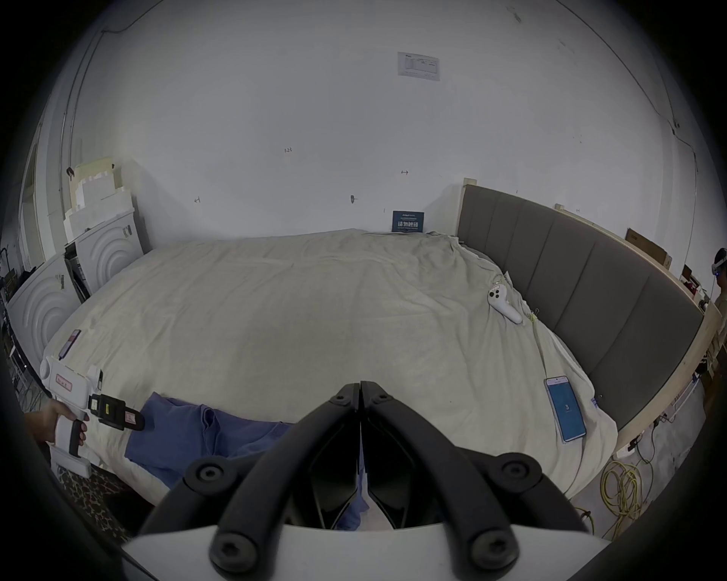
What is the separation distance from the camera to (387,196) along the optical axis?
107.5 cm

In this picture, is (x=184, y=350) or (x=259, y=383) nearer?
(x=259, y=383)

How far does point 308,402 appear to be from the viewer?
1.072ft

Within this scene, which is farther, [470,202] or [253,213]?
[253,213]

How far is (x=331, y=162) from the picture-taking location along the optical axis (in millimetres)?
968

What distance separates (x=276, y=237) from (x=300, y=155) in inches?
18.09

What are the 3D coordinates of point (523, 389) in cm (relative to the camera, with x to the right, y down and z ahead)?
(31.1, 19.3, 31.6)

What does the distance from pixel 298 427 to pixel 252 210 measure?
4.209ft

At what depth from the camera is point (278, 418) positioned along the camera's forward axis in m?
0.295

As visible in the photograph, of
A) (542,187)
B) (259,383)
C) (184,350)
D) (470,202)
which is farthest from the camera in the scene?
(542,187)

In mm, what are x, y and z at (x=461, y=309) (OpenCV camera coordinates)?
(254, 47, 521)

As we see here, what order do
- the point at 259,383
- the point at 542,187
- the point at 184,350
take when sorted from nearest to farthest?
1. the point at 259,383
2. the point at 184,350
3. the point at 542,187

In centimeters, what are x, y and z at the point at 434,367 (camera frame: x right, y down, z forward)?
(13.7, 14.8, 38.8)

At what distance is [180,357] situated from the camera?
36.2cm

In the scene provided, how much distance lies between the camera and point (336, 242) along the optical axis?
3.146 ft

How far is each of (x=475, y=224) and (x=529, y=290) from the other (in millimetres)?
453

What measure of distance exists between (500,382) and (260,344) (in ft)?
1.648

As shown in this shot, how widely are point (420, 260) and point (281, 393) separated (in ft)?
2.089

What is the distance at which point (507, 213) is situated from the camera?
621mm

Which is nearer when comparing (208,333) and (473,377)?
(473,377)

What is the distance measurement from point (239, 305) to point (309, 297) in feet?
0.672

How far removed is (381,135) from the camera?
90.1 cm

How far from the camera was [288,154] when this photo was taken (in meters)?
0.927
